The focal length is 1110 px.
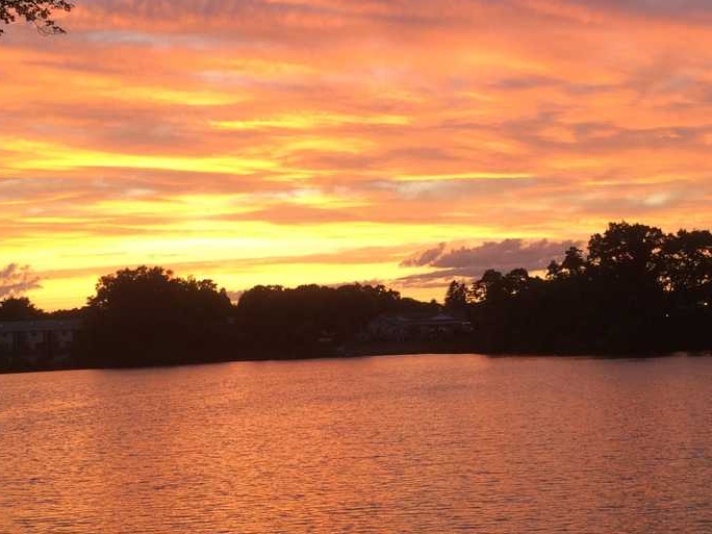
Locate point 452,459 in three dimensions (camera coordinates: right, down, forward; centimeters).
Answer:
(310, 618, 3549)

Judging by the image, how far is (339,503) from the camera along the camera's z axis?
27.6 meters

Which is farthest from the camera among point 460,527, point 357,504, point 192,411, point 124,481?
point 192,411

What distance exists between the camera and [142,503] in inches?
1151

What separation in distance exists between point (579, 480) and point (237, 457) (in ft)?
49.8

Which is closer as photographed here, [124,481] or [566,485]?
[566,485]

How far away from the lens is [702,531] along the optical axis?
21.4 m

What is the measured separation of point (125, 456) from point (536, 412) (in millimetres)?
21683

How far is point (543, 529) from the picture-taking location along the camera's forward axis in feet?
73.1

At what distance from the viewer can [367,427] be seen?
168 ft

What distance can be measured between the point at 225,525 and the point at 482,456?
42.3 ft

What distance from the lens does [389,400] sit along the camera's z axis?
7208 centimetres

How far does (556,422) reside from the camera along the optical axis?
48.8m

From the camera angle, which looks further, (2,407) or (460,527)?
(2,407)

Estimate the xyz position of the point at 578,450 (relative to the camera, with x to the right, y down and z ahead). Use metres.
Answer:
(7.45, 6.14, 36.85)

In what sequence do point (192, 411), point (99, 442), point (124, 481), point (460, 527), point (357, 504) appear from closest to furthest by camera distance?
point (460, 527)
point (357, 504)
point (124, 481)
point (99, 442)
point (192, 411)

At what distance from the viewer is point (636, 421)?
4760cm

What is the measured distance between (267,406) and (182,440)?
23.8 meters

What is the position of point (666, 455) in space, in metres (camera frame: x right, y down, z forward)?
(9.76, 5.92, 34.38)

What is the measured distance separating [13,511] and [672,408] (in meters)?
35.5

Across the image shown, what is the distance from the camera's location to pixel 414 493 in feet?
92.7

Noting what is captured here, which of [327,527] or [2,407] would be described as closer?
[327,527]

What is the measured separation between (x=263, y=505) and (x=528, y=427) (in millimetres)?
20866
